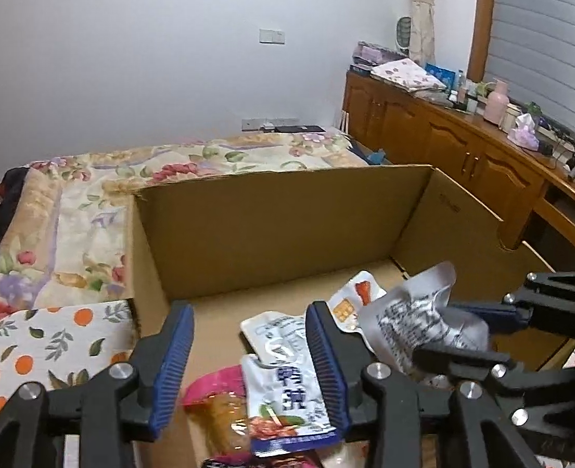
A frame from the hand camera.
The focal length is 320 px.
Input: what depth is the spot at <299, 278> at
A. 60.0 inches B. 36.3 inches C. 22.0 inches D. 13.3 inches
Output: D. 13.3 inches
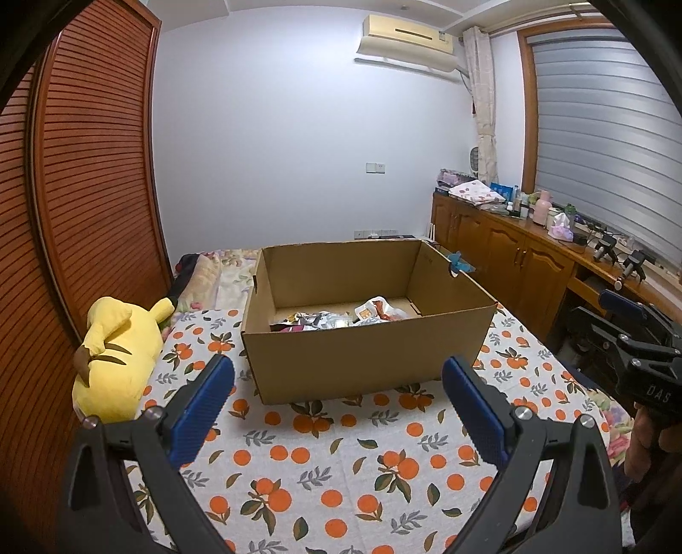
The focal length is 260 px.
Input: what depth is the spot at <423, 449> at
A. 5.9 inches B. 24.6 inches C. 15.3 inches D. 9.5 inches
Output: D. 9.5 inches
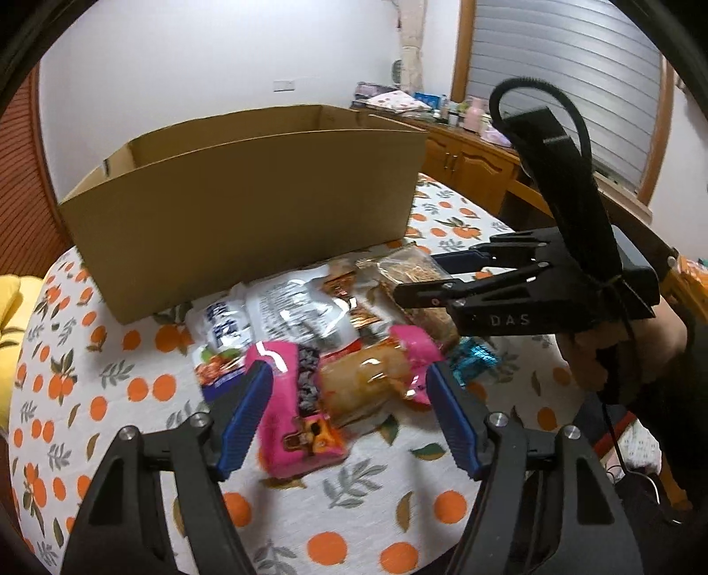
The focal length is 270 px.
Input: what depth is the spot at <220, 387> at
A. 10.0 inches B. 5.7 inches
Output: B. 5.7 inches
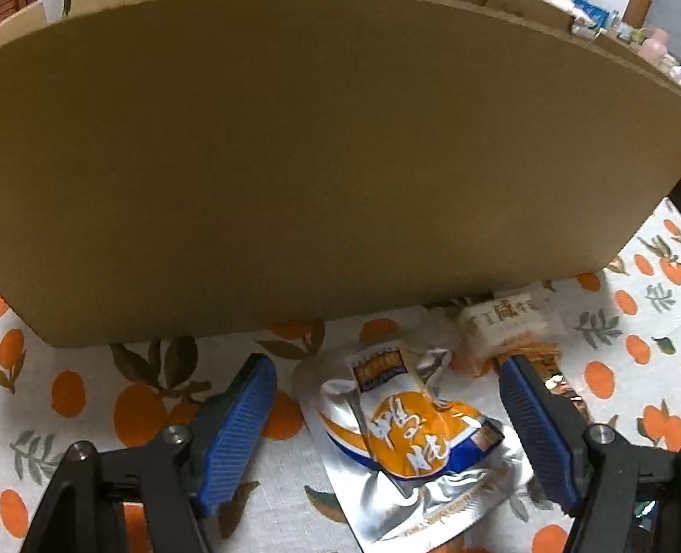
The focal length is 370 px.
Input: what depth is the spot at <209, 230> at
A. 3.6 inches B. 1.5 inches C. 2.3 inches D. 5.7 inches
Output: A. 3.6 inches
